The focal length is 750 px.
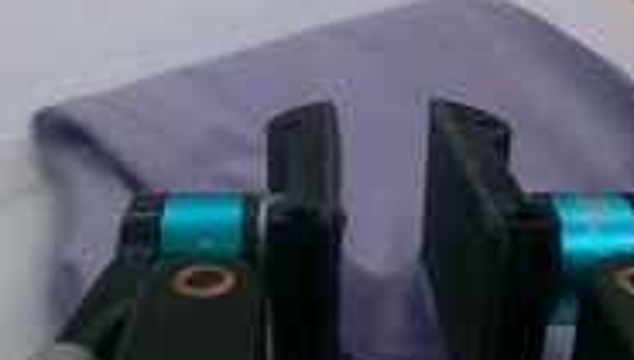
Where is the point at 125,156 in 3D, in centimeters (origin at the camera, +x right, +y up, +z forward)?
(-4.9, 0.6, 19.0)

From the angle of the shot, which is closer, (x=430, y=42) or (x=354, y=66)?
(x=354, y=66)

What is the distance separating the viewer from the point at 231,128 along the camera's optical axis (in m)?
0.213

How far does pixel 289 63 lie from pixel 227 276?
180 mm

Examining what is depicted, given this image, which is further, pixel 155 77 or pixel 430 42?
pixel 430 42

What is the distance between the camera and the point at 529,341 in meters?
0.083

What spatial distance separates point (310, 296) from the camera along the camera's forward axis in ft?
0.273

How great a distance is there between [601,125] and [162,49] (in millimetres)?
160

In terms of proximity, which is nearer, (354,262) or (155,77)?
(354,262)

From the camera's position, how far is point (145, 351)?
0.065 meters

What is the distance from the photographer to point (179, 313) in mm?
69

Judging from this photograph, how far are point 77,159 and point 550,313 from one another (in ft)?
0.464

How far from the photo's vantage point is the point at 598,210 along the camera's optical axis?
84mm

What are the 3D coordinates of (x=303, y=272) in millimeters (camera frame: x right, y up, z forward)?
(-2, -10, 83)

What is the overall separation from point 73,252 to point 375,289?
70 millimetres

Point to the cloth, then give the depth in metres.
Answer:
(481, 60), 0.285 metres

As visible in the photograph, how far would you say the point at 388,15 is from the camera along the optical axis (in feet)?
0.951

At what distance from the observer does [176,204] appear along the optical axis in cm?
8.9
